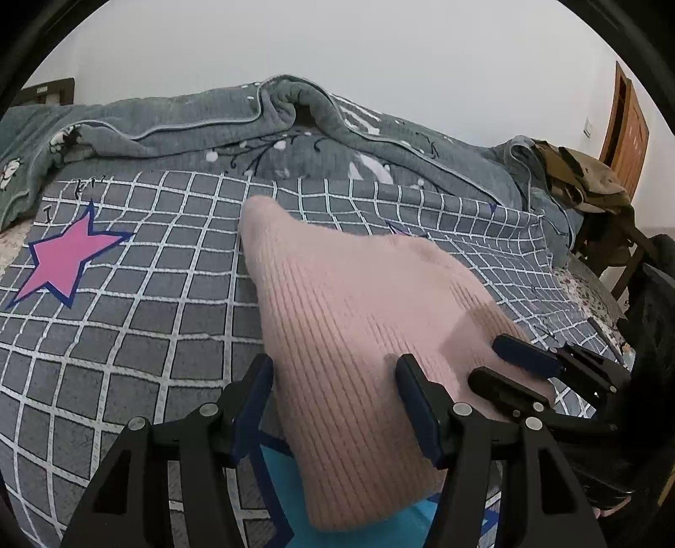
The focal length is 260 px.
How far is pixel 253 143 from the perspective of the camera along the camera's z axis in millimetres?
351

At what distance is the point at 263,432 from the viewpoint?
12.3 cm

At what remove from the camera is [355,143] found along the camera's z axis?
1.320 ft

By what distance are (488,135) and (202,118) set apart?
0.927m

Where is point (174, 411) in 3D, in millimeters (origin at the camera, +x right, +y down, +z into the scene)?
(-91, 68, 117)

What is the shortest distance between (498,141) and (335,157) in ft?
2.594

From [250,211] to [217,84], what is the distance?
0.661m

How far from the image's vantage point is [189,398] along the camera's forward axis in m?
0.127

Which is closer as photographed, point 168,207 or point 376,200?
point 168,207

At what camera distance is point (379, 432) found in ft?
0.315

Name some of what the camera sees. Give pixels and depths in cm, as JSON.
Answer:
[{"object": "blue star", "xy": [279, 498], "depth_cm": 9.8}, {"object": "pink knit garment", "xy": [359, 337], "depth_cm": 12.9}]

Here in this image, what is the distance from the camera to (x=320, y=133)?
39.2cm

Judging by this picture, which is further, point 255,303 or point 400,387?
point 255,303

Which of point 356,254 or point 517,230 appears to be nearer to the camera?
point 356,254

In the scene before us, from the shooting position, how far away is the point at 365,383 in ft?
0.359

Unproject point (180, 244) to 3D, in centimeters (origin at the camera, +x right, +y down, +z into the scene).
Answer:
(-16.1, -5.1, 23.7)

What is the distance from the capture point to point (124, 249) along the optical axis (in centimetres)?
20.6

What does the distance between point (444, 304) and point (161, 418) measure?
0.670 ft
